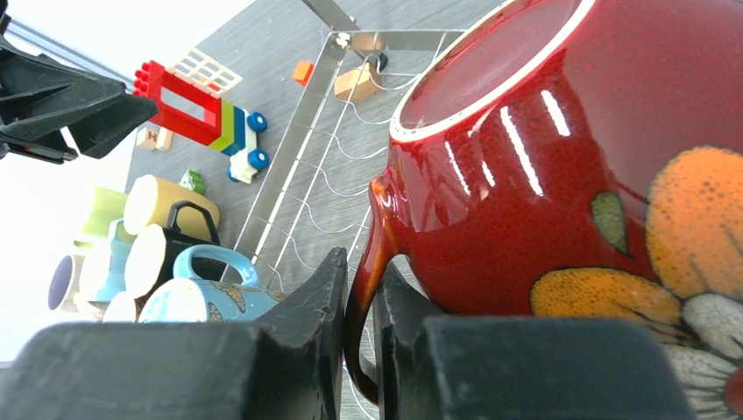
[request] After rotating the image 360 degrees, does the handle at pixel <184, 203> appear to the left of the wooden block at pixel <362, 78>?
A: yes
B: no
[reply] A
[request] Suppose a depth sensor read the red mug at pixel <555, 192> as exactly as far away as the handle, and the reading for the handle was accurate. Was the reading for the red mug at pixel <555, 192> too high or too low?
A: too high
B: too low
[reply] A
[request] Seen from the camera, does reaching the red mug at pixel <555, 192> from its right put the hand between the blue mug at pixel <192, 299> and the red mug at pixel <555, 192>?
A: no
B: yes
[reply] A
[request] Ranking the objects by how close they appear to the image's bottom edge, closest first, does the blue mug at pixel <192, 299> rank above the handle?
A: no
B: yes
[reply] B
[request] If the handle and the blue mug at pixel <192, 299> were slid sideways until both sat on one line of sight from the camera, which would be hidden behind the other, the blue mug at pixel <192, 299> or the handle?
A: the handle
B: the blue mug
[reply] A
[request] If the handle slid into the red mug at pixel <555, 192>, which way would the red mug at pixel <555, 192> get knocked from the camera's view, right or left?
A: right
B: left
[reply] A
